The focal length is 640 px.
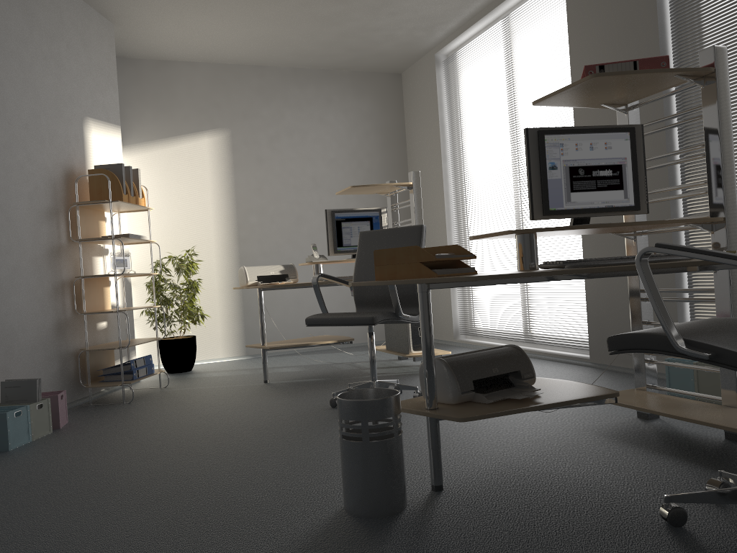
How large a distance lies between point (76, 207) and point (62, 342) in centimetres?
92

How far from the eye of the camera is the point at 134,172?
15.8ft

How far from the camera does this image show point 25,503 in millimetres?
2354

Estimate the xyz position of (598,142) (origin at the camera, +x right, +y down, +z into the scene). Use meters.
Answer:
(0.95, -0.55, 2.62)

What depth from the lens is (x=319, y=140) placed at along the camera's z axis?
680 cm

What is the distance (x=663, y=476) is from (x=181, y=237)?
5.09m

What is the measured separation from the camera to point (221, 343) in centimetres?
638

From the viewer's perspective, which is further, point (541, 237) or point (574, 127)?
point (541, 237)

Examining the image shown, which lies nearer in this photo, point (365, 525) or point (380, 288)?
point (365, 525)

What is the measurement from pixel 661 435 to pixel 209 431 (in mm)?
2161

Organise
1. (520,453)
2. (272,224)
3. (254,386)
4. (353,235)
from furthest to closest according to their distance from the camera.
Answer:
(272,224), (353,235), (254,386), (520,453)

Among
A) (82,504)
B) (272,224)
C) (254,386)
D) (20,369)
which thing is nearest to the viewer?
(82,504)

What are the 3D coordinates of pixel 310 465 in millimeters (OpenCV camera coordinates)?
(-235, 768, 2594)

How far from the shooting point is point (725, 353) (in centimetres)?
155

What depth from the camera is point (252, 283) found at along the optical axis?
4889mm

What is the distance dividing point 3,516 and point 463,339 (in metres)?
4.72

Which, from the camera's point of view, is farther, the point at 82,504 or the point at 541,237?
the point at 541,237

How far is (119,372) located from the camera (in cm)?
446

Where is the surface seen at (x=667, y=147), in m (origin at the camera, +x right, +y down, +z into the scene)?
(1.79, -0.77, 3.81)

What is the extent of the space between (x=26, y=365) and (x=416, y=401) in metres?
2.76

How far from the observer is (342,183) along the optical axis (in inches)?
271

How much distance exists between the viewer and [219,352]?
20.9 ft

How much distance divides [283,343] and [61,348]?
1524mm
